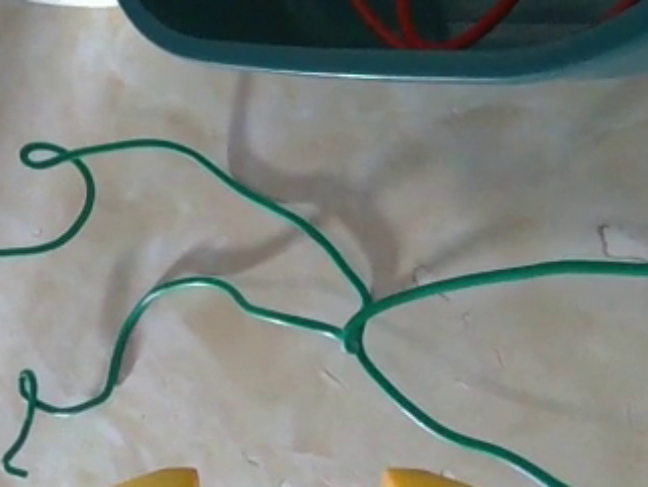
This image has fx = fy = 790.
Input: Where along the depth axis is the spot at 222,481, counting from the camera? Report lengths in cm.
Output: 26.1cm.
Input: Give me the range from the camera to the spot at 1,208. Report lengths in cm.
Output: 33.5cm.
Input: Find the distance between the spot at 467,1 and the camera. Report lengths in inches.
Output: 8.2in.
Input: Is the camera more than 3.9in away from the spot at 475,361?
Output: Yep.
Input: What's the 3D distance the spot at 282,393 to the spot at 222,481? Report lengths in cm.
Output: 4.0cm.
